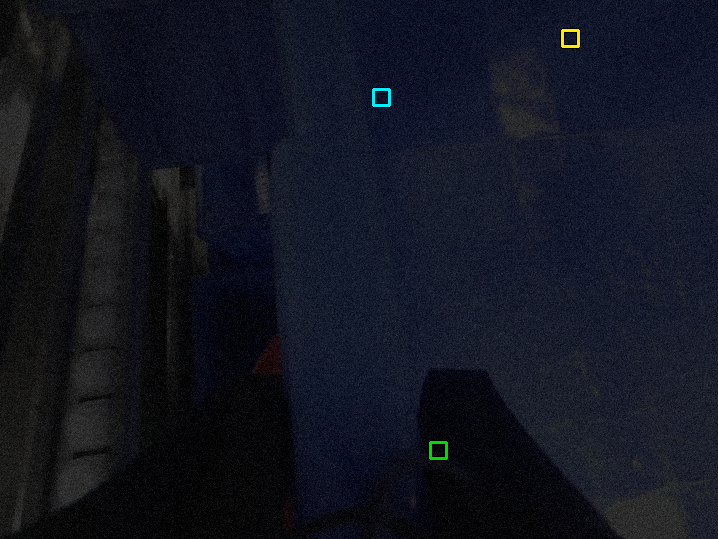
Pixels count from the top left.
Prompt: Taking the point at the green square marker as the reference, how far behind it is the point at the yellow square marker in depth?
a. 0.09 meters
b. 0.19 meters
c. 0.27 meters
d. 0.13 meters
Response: b

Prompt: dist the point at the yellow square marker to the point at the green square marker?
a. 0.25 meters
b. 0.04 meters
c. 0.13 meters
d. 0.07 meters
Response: a

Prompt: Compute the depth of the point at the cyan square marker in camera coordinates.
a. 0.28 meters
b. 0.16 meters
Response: a

